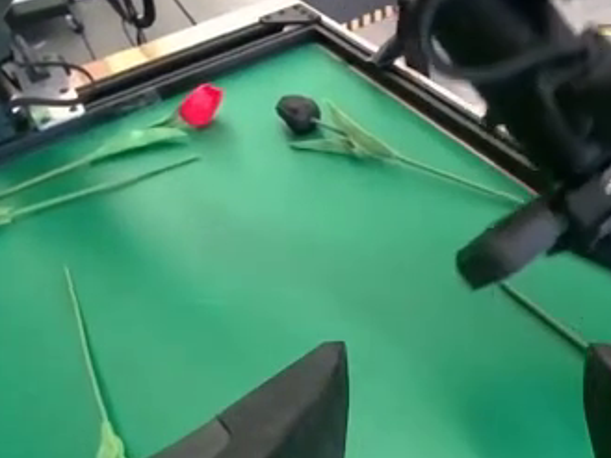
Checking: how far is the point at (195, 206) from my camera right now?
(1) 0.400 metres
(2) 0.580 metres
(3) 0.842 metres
2
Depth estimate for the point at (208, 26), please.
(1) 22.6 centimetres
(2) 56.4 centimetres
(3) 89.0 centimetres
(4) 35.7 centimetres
3
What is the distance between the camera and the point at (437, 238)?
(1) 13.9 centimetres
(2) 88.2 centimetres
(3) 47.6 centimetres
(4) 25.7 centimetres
3
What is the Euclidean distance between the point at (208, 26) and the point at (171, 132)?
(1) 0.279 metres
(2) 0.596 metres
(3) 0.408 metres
1
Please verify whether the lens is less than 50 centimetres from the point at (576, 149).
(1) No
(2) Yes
2
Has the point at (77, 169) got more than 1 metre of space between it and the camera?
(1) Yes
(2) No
2
